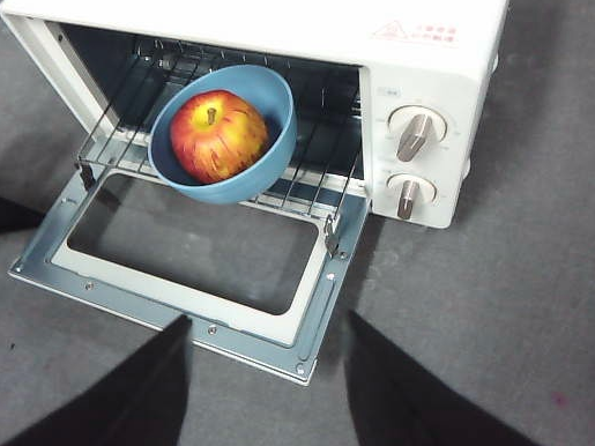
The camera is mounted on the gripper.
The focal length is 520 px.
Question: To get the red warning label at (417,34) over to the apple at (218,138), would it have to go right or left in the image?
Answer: left

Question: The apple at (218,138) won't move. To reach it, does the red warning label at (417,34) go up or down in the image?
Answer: down

